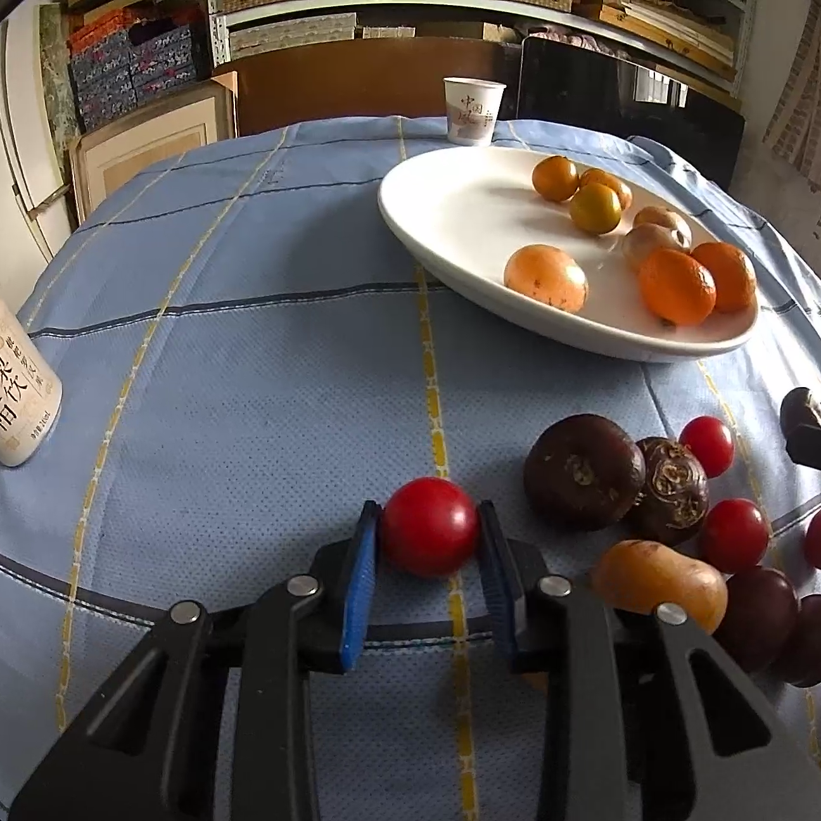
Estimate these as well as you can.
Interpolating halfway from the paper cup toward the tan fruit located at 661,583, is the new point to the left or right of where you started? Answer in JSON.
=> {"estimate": "right"}
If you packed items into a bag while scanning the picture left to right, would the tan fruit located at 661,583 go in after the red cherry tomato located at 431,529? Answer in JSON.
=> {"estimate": "yes"}
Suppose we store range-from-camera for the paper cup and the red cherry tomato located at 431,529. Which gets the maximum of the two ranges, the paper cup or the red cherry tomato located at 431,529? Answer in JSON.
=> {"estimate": "the paper cup"}
